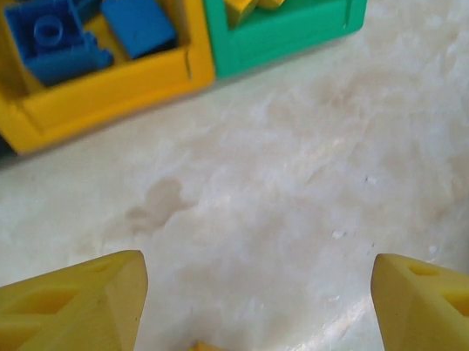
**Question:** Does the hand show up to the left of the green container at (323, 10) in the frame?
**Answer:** Yes

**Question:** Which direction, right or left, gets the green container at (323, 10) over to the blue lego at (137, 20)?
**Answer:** Left

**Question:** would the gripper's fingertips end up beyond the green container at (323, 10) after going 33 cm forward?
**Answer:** Yes

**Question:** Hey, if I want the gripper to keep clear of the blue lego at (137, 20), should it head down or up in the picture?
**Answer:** Down

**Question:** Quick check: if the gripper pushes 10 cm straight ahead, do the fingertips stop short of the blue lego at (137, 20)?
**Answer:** Yes

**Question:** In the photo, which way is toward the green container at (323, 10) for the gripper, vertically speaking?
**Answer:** Up

